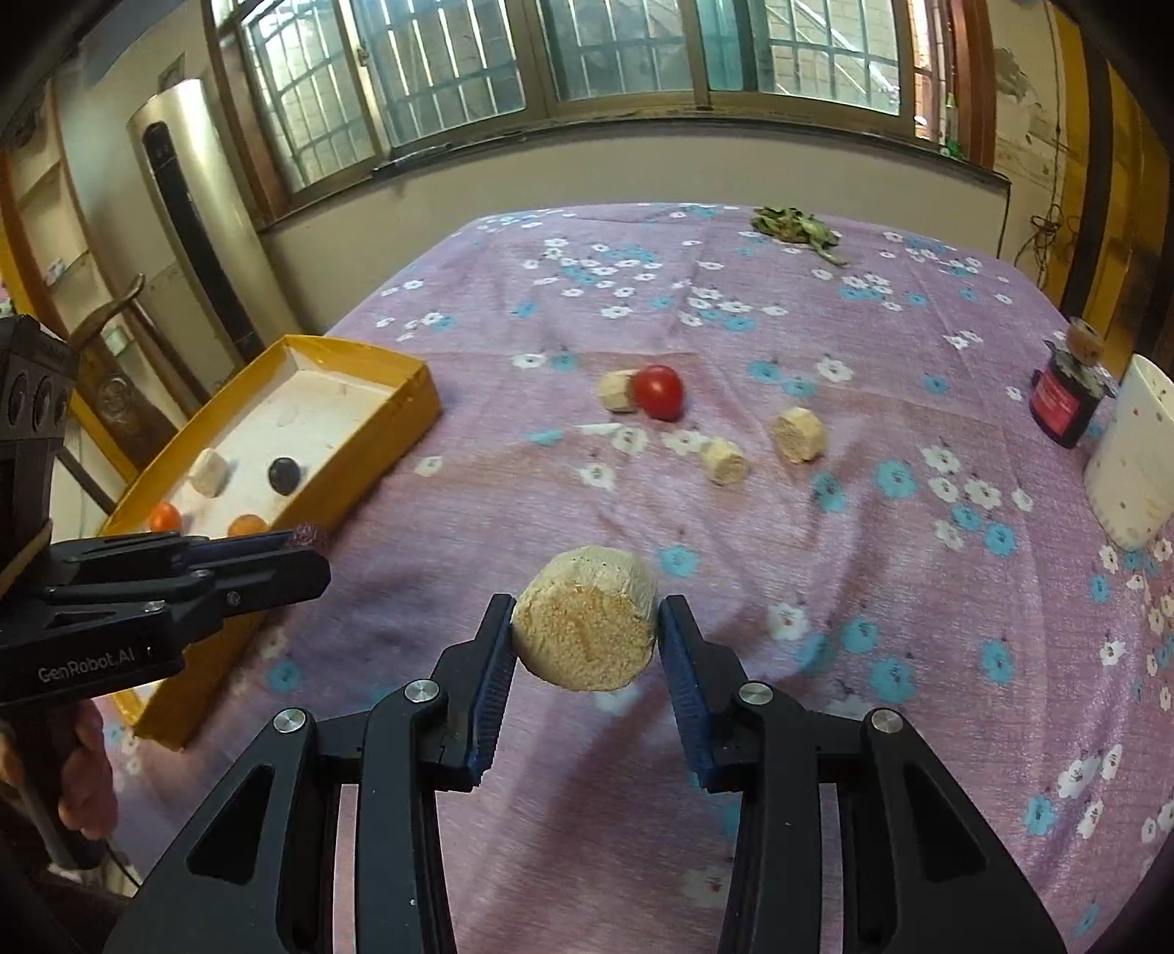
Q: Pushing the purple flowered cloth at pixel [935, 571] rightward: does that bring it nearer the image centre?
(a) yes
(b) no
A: b
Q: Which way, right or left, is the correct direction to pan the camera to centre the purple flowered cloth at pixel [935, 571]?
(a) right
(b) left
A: a
